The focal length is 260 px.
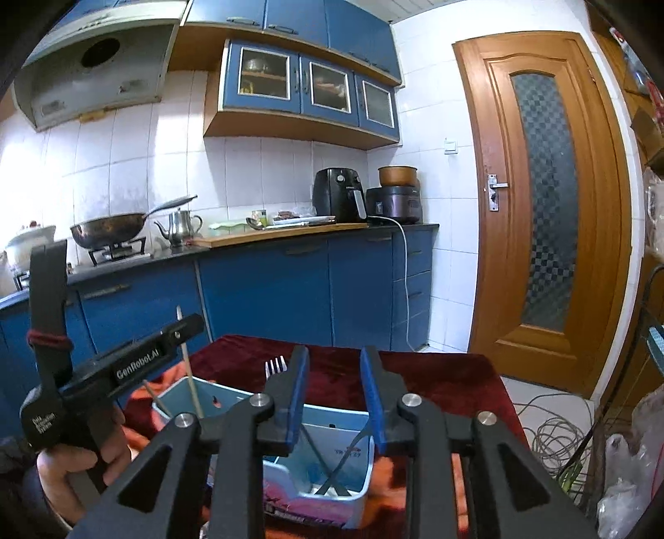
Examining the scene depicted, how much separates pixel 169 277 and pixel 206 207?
1.963ft

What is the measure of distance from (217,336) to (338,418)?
25.41 inches

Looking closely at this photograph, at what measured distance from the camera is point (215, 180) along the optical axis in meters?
1.05

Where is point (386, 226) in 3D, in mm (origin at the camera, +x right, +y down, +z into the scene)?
(241, -276, 1095)

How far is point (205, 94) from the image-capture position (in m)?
0.89

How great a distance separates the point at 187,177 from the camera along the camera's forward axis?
96.8 cm

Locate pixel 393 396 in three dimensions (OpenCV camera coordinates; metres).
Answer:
(0.021, 0.039, 0.083)

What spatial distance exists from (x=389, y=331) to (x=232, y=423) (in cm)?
125.9

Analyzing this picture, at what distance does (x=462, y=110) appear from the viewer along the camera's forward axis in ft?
3.30

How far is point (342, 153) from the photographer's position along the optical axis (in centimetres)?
147.7

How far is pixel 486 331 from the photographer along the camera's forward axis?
3.822 ft

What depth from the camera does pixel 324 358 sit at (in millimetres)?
442

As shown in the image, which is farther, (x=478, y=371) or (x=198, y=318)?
(x=478, y=371)

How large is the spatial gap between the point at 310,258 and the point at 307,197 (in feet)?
2.15

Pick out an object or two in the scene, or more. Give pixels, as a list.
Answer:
- wooden door (544,199)
- wok (108,230)
- fork (275,366)

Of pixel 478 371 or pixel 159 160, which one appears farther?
pixel 159 160

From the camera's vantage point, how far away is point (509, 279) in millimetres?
1022

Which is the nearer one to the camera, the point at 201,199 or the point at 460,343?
the point at 201,199
